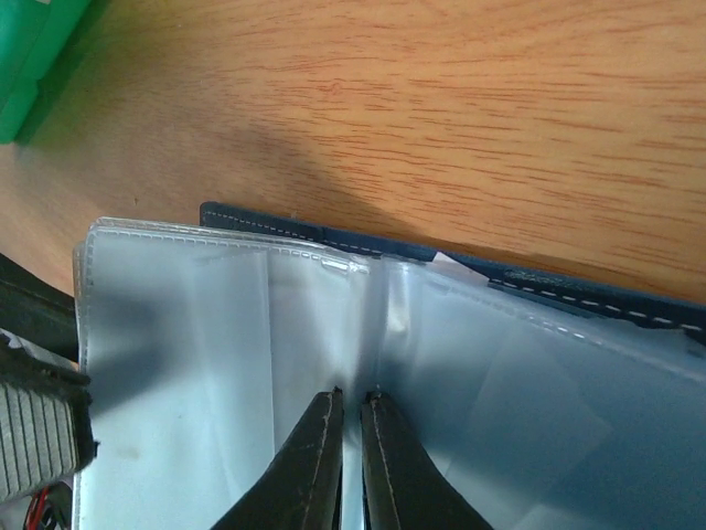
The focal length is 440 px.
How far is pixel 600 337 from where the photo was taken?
0.064 metres

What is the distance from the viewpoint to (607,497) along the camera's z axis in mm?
65

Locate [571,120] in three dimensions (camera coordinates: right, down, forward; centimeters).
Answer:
(3.4, -2.2, 6.6)

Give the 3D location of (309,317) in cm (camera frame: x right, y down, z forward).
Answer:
(-0.9, 1.2, 9.6)

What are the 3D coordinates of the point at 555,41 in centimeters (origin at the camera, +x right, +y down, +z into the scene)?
(3.2, -3.4, 6.7)

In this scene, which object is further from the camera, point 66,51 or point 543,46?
point 66,51

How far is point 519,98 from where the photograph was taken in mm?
72

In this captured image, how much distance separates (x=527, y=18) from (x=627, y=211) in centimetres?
3.5

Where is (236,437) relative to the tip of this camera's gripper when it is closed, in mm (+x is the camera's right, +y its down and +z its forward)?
(-31, 14, 21)

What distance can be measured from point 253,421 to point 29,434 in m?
0.052

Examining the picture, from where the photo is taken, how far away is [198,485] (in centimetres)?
12.6

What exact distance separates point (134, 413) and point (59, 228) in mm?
196

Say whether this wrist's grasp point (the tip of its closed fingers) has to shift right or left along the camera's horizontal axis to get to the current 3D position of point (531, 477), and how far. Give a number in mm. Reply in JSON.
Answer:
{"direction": "right", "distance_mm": 30}

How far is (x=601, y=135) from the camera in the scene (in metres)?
0.064

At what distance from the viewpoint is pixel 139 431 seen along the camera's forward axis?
127mm

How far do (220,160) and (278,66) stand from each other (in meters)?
0.037

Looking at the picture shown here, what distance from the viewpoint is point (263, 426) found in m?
0.113

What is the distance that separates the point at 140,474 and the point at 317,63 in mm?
128

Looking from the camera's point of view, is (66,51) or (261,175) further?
(66,51)

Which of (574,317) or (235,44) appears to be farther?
(235,44)

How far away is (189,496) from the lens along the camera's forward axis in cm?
12.8

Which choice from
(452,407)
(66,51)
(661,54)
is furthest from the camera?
(66,51)

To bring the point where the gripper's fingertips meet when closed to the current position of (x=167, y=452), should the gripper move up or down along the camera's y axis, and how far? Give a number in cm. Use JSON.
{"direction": "down", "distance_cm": 2.2}

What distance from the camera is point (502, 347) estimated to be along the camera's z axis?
7.3 centimetres

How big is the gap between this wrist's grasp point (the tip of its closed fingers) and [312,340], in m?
0.019

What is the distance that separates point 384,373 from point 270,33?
90 millimetres

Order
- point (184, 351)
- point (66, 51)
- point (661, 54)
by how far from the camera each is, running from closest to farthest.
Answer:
point (661, 54)
point (184, 351)
point (66, 51)
